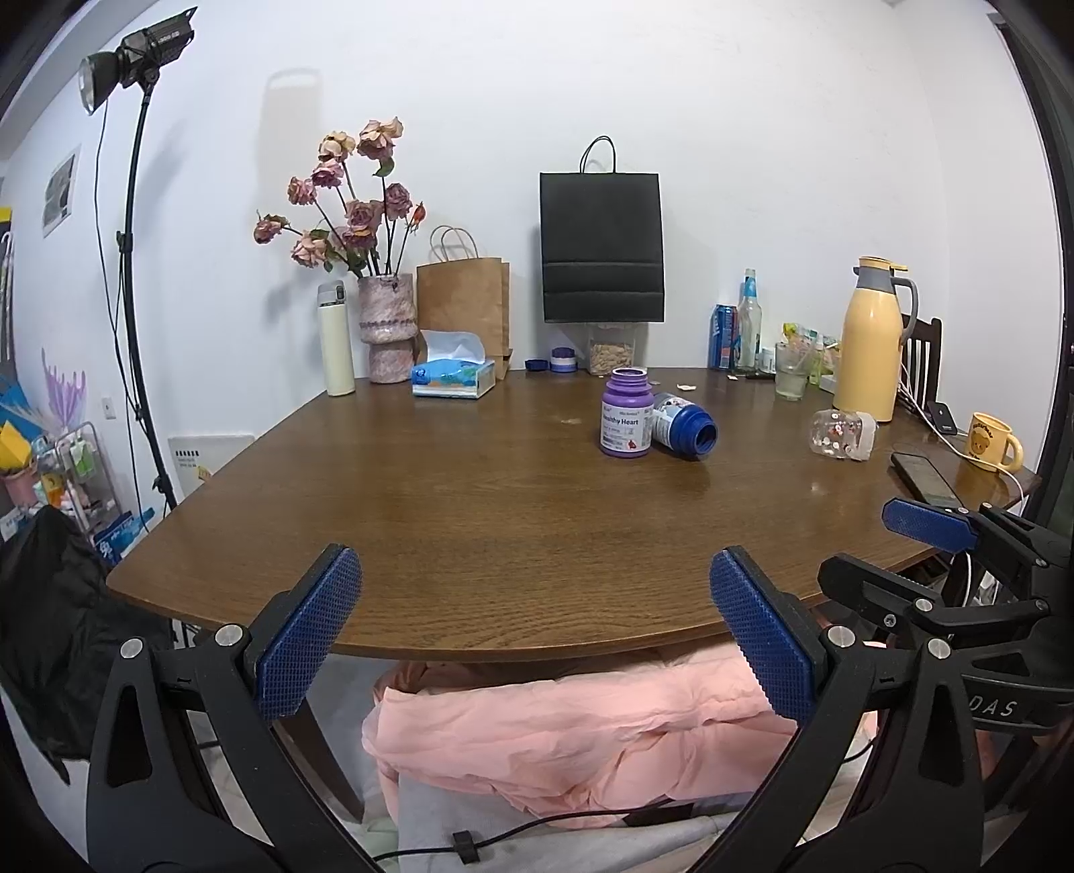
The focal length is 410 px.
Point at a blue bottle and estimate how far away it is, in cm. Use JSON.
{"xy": [685, 424], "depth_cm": 45.6}
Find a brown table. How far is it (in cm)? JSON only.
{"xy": [503, 523], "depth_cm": 35.9}
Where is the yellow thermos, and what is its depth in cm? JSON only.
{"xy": [871, 343], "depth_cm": 56.0}
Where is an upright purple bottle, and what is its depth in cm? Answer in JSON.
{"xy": [627, 423], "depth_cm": 46.5}
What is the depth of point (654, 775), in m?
0.213
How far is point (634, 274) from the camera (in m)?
0.778
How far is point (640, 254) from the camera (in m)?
0.764
